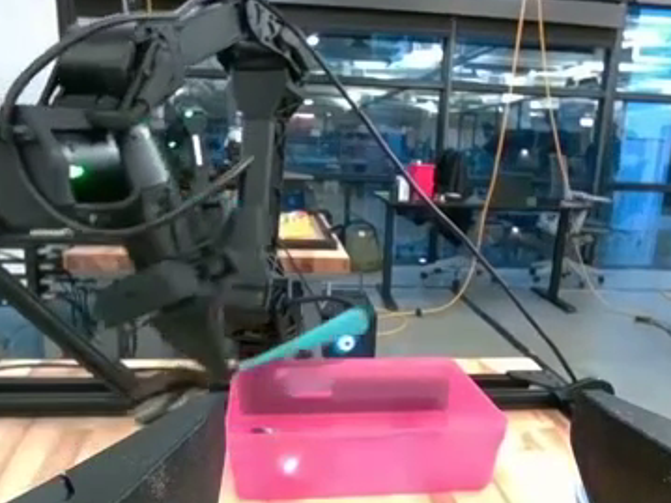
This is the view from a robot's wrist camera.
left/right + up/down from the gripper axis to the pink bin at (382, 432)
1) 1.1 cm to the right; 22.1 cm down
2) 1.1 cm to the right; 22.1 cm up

1

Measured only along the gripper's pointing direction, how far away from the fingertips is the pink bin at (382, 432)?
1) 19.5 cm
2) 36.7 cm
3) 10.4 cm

2

